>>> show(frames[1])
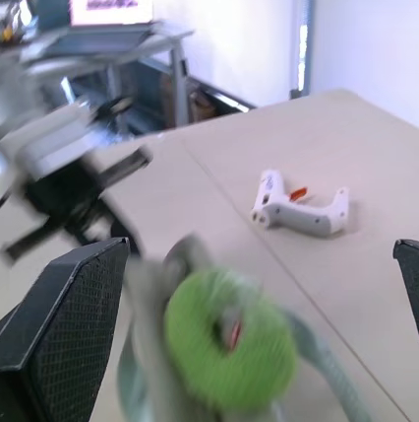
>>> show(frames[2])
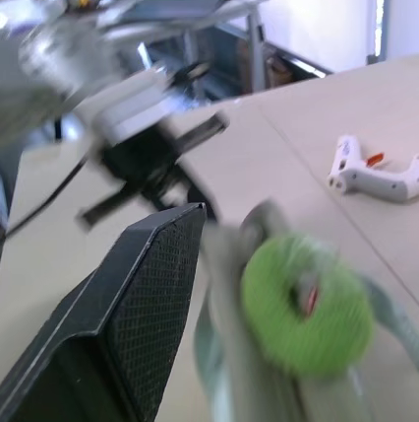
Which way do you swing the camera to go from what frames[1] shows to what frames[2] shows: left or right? Left.
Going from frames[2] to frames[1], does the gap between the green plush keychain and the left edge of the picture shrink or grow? Shrink.
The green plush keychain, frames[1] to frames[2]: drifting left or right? Right.
